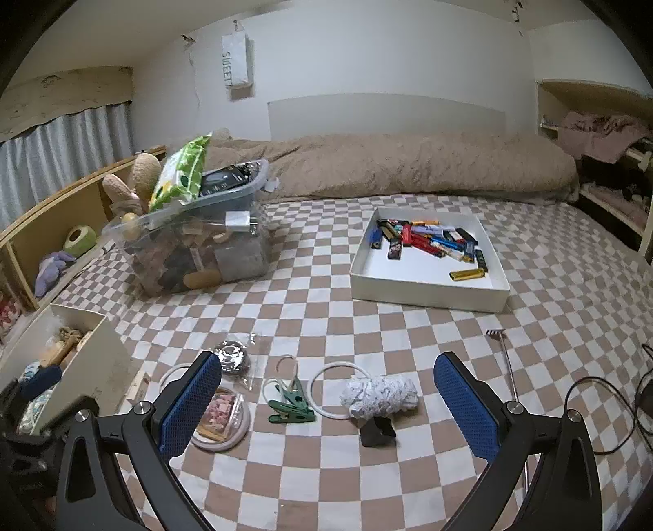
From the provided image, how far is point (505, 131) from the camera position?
86.6cm

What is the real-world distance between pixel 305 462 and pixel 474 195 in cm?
91.4

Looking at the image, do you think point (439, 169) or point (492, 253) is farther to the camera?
point (439, 169)

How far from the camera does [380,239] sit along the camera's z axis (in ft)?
1.844

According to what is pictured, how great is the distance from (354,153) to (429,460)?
0.897 metres

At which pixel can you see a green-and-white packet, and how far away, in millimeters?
[182, 174], 360 millimeters

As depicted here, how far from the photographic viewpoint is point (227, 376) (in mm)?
302

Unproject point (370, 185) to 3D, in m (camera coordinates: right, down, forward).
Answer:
(0.140, -0.322, 0.801)

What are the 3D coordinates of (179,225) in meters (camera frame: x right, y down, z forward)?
(-0.282, -0.105, 0.408)

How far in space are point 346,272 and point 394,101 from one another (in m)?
0.917

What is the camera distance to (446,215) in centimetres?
58.1

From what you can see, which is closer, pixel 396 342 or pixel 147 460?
pixel 147 460

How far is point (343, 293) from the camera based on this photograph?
1.429 feet

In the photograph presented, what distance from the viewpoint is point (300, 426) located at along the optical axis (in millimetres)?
244

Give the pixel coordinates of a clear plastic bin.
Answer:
(196, 249)

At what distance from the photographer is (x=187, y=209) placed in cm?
36.8

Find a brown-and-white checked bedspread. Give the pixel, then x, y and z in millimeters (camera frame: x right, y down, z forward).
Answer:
(327, 302), at (-3, 36, 418)

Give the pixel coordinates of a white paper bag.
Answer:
(237, 68)

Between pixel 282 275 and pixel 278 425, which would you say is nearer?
pixel 278 425

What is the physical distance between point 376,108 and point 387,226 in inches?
27.79

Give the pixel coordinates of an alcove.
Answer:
(604, 135)

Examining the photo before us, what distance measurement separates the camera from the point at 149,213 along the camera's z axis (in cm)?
36.8

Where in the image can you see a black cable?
(604, 413)
